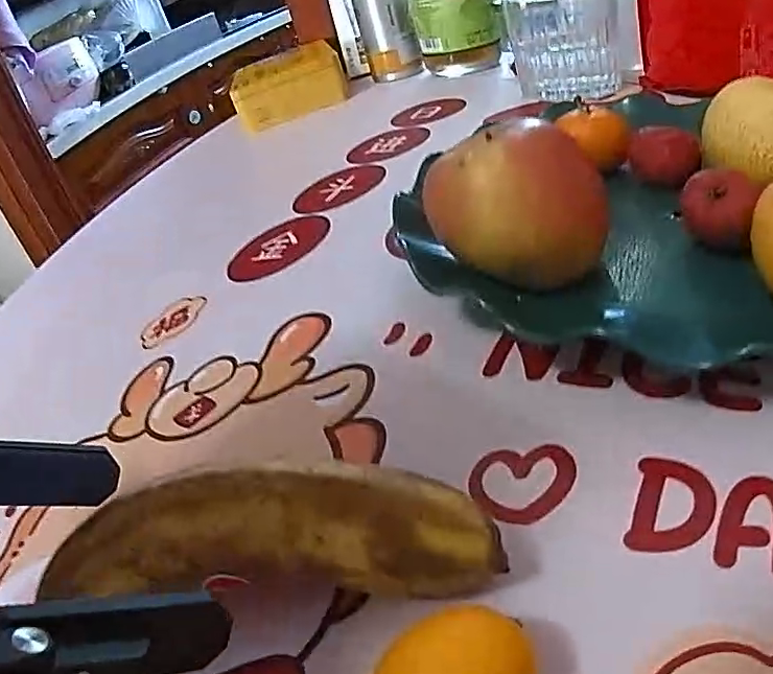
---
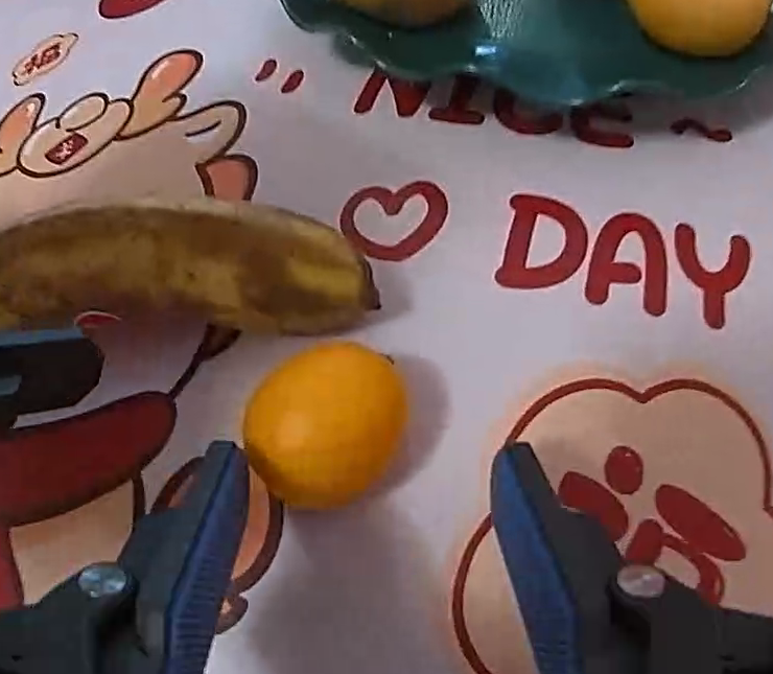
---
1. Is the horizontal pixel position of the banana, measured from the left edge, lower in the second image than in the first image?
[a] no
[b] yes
[b] yes
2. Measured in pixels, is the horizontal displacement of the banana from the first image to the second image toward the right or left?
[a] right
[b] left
[b] left
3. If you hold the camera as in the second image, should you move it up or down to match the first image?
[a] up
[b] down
[a] up
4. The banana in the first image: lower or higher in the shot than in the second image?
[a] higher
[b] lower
[b] lower
